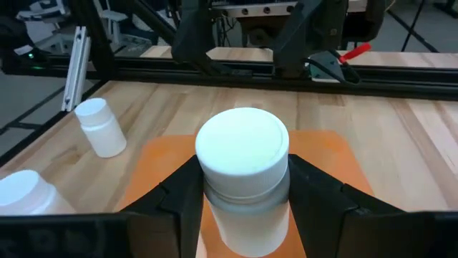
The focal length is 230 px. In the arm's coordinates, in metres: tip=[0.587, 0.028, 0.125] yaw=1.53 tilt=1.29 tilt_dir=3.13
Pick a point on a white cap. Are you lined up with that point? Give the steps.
White cap: at (242, 150)
Where the gripper would land if lowered straight down: (249, 167)
Error right in the picture ≈ -0.002 m
Error up in the picture ≈ -0.001 m
Picture right, in the arm's axes = (cos(yaw), sin(yaw)) = (cos(1.53), sin(1.53)) = (0.041, 0.999)
Picture up, in the arm's axes = (-sin(yaw), cos(yaw)) = (-0.999, 0.041)
Move = error right × picture right + error up × picture up = -0.002 × (0.041, 0.999) + (-0.001) × (-0.999, 0.041) = (0.001, -0.002) m
New position = tip + move = (0.587, 0.028) + (0.001, -0.002) = (0.588, 0.026) m
Distance to move = √(0.001² + (-0.002)²) = 0.002 m
Lined up (within 0.02 m)? 0.002 < 0.02, so yes
